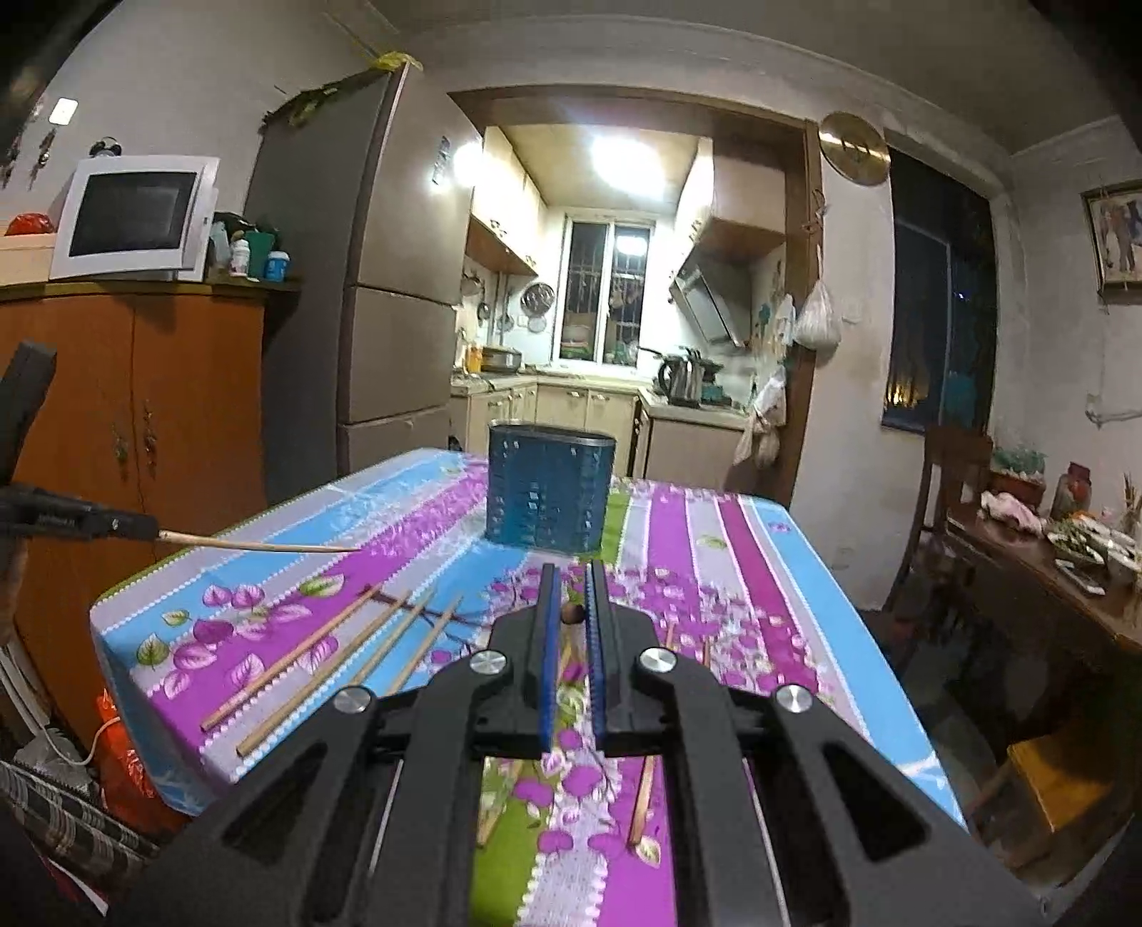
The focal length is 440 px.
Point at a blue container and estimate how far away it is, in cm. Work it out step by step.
Pixel: (549, 478)
Edges: (489, 480), (608, 496)
Apparent size = sqrt((608 - 489)**2 + (496 - 480)**2) = 120 px
Physical size ~ 14.2 cm
Distance = focal length * physical size / apparent size = 440 * 14.2 / 120 = 52.1 cm
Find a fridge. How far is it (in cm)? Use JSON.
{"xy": [362, 195], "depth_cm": 85.0}
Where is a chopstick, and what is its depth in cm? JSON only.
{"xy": [370, 629], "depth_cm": 32.9}
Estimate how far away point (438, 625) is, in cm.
35.2
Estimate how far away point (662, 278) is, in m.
3.497
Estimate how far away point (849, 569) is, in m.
1.598
